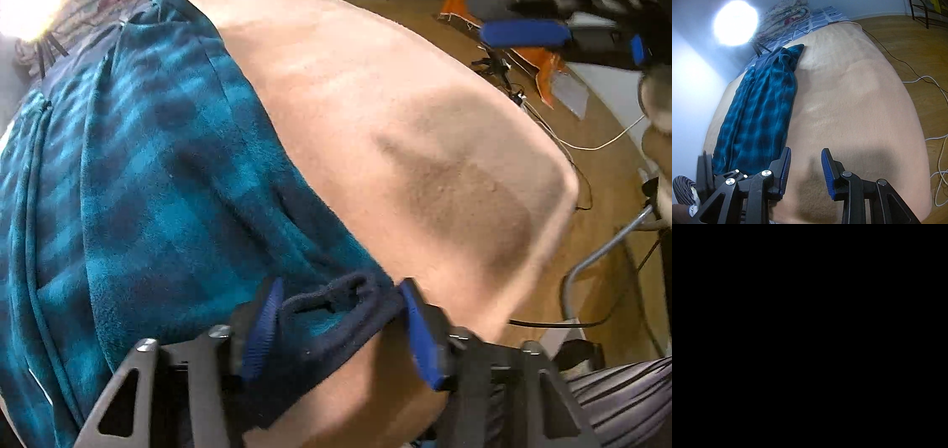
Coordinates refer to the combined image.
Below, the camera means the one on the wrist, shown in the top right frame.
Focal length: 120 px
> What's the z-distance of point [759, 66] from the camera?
57.4 centimetres.
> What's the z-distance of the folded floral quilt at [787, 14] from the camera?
90.2 centimetres.
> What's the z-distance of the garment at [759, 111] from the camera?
35.3 centimetres.
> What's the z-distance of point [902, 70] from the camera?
56.1 centimetres.
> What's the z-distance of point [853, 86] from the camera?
27.9 centimetres.
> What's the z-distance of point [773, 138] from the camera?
27.2 centimetres.
